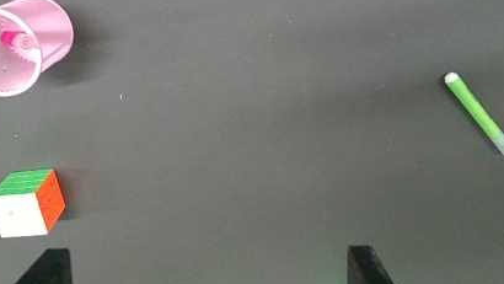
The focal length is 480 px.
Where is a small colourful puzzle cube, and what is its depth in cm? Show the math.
Pixel: (27, 202)
Endpoints: (23, 172), (31, 236)
Size in the image = sqrt((31 - 23)^2 + (236 - 172)^2) = 64 px
Real size ≈ 8.2 cm
Depth = focal length * real size / size in the image = 480 * 8.2 / 64 = 61.5 cm
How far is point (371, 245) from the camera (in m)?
0.640
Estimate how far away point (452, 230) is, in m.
0.627
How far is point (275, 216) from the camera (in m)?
0.629
